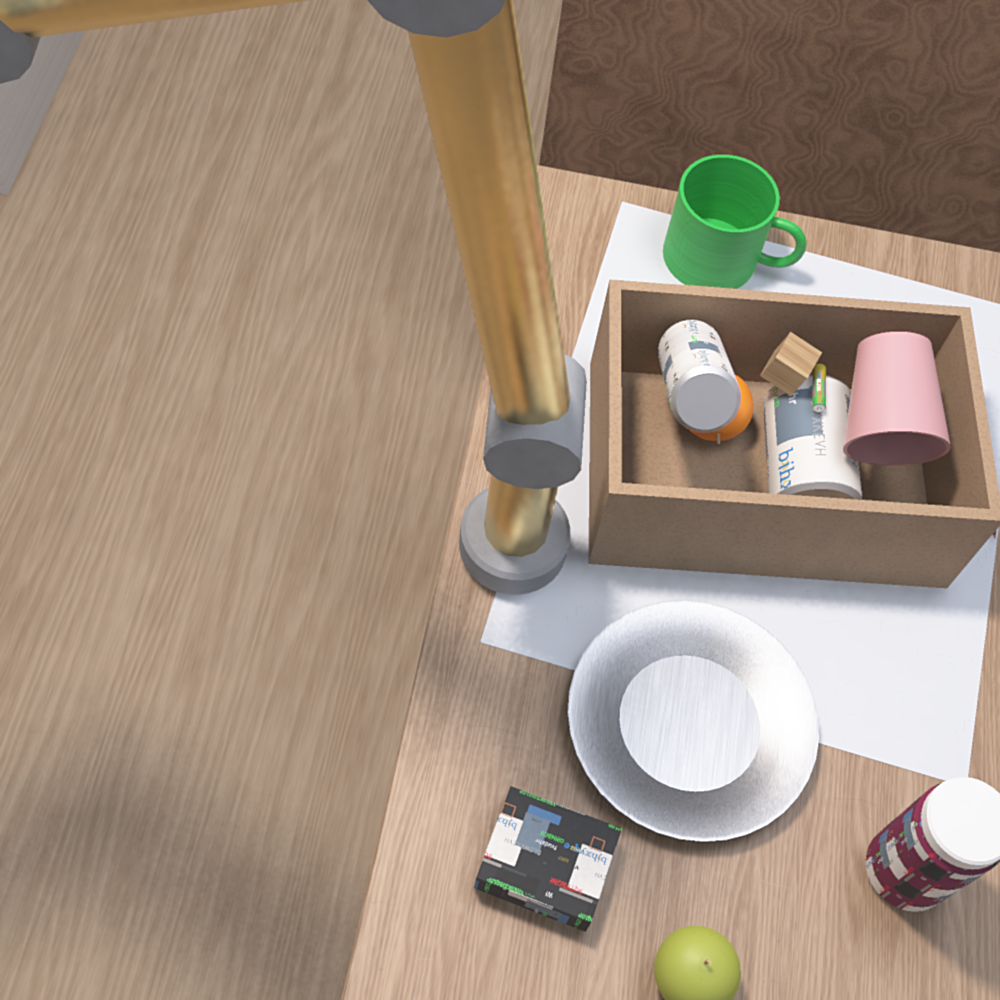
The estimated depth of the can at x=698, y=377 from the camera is 103.1 cm.
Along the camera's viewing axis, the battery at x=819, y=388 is 113.0 cm out.
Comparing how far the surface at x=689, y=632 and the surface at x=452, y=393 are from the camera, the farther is the surface at x=452, y=393.
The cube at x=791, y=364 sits 111.8 cm from the camera.
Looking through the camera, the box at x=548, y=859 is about 98.8 cm away.
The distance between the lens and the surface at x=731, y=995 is 94.3 cm.
